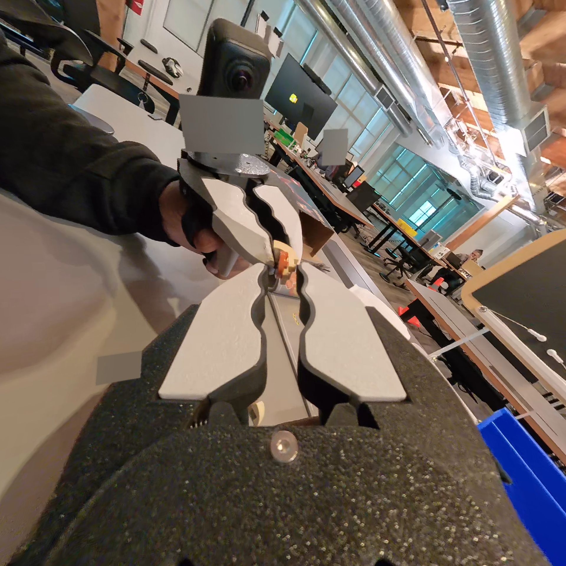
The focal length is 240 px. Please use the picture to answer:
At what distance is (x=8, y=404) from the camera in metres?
0.139

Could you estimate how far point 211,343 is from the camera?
0.254ft

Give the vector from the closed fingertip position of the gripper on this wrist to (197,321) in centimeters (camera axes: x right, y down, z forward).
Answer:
(-3.1, 2.4, -5.8)

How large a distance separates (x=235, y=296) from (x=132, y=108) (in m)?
0.729

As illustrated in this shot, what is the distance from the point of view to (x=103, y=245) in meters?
0.255

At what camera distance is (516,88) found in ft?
9.228

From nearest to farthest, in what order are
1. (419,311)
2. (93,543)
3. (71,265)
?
(93,543), (71,265), (419,311)

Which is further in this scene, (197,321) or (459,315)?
(459,315)

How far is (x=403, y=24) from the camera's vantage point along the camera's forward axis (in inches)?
143.02

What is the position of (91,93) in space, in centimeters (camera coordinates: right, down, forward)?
(-40.4, -40.0, 50.1)

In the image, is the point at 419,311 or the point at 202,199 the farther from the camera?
the point at 419,311

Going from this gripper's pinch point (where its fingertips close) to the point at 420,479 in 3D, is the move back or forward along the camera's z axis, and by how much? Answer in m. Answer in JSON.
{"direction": "back", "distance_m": 0.099}

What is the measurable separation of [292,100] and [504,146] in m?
3.658

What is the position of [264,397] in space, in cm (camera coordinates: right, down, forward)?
(-1.9, 11.6, 24.0)

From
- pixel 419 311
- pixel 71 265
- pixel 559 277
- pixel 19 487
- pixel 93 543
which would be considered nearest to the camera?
pixel 93 543

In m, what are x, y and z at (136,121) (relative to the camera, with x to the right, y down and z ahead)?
(-0.329, -0.364, 0.535)

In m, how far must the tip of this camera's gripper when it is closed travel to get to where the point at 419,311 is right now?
1.867

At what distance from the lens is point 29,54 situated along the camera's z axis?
2032mm

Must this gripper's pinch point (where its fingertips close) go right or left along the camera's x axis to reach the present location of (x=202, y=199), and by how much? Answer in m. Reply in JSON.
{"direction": "left", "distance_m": 0.054}

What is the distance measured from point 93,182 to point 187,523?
305 mm

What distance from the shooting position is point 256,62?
16.6 cm

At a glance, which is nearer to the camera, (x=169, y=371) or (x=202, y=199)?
(x=169, y=371)

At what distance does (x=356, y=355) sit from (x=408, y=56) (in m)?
5.791

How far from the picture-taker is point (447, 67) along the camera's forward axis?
13.641 ft

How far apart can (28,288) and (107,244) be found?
86mm

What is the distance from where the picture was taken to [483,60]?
261.7 centimetres

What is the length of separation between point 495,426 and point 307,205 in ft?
1.717
